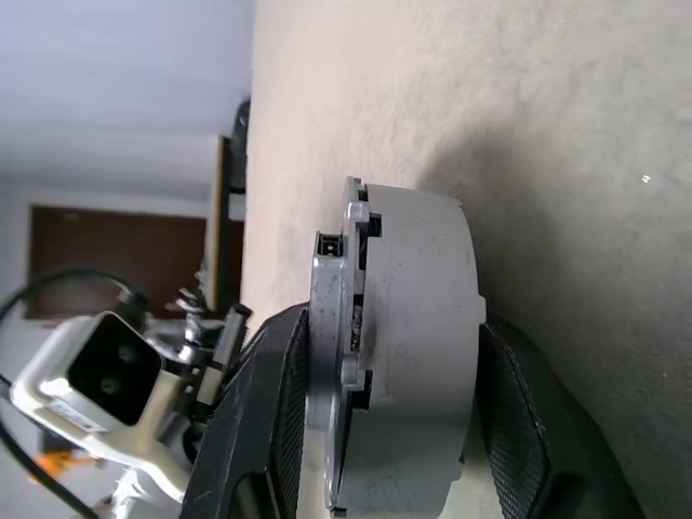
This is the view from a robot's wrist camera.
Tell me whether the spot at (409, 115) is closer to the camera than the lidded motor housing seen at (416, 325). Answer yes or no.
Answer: no
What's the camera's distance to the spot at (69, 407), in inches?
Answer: From the viewpoint of this photo, the spot at (69, 407) is 6.8 in away.
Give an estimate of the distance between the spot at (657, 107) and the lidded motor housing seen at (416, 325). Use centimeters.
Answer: The spot at (657, 107) and the lidded motor housing seen at (416, 325) sit about 5.6 cm from each other.
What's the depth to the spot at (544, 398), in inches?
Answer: From where the picture was taken, the spot at (544, 398) is about 2.6 in away.
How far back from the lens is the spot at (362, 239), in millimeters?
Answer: In camera coordinates, the spot at (362, 239) has a depth of 89 mm.
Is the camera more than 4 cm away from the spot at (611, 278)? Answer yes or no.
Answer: yes
